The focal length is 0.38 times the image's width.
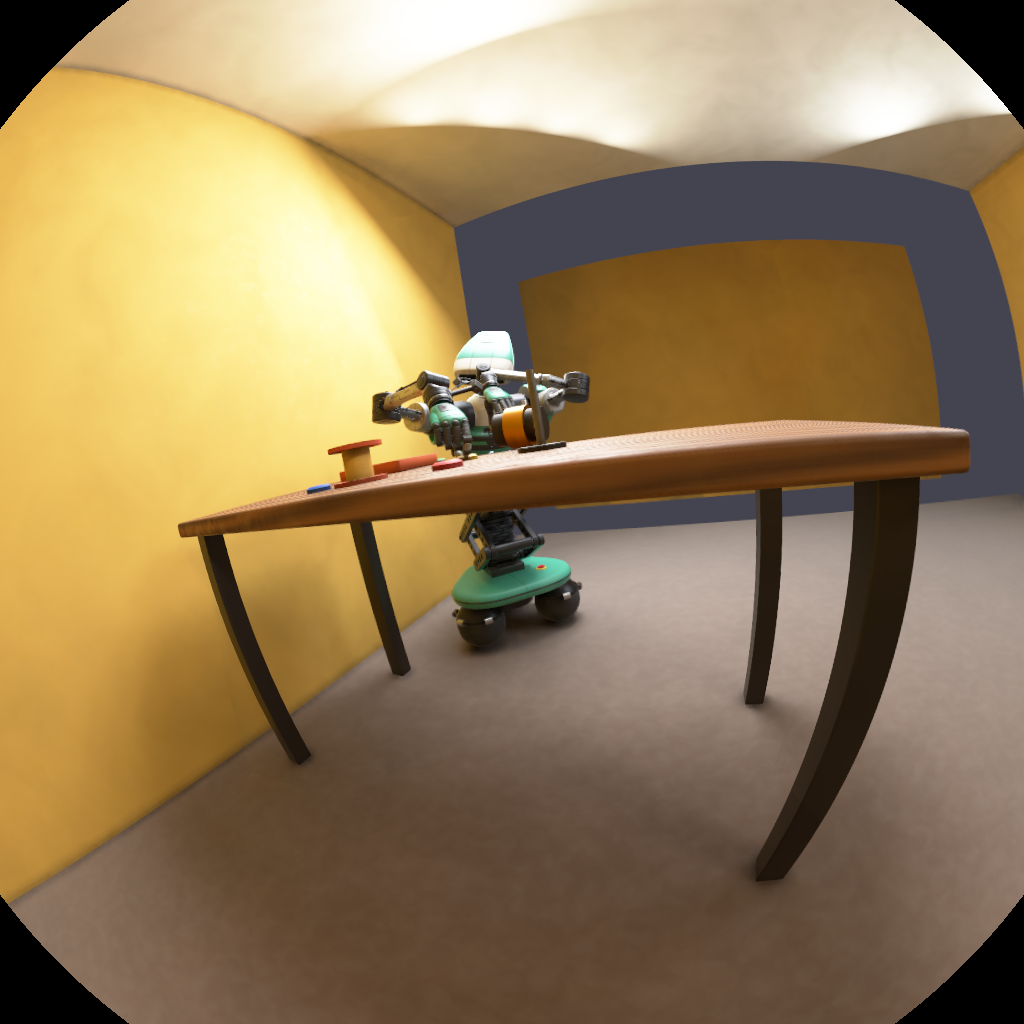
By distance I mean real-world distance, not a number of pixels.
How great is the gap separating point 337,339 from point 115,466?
113.2cm

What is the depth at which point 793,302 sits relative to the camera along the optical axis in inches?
110.29

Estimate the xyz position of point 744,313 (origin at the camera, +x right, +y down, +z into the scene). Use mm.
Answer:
(2367, -2021, 3065)

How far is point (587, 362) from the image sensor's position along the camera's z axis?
3.856m

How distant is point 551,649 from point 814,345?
155.15 inches

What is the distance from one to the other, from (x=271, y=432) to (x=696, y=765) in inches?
67.97

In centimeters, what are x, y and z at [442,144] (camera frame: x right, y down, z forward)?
(-40.4, -213.7, 149.0)

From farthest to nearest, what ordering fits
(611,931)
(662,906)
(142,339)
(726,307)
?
1. (726,307)
2. (142,339)
3. (662,906)
4. (611,931)

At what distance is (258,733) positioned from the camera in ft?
3.338

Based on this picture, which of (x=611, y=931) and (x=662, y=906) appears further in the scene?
(x=662, y=906)

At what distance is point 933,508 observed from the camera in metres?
1.753

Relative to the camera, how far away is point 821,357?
111.23 inches

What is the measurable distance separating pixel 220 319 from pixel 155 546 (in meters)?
0.817

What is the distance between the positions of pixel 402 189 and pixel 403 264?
0.643 metres

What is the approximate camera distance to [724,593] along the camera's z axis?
1.614m

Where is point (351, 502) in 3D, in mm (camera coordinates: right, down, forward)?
(-194, -11, 438)

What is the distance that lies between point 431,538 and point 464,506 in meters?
1.814

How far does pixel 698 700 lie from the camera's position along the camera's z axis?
98.4cm

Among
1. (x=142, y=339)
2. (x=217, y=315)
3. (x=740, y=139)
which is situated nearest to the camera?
(x=142, y=339)

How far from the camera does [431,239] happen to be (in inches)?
88.14

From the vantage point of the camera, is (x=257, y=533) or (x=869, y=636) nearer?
(x=869, y=636)

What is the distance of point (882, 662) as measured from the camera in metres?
0.263

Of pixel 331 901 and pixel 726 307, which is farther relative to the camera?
pixel 726 307
